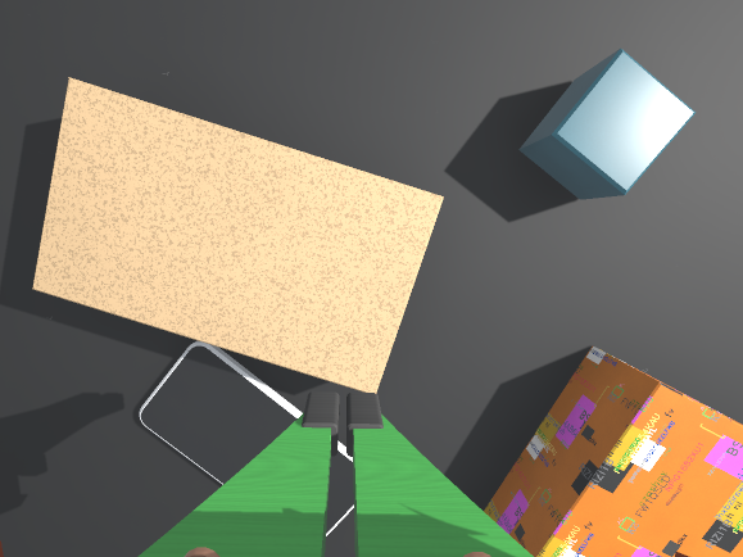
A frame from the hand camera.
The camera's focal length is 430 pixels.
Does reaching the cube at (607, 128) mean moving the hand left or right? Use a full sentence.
From the hand's current position, the cube at (607, 128) is to the right.

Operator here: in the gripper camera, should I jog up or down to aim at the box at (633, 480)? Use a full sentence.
To line up on the box at (633, 480), the camera view shows the gripper should go down.

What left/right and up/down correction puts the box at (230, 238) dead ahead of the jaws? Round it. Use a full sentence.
To point right at the box at (230, 238), I need to shift 5 centimeters left and 5 centimeters up.

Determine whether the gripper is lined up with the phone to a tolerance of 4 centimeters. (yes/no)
No.

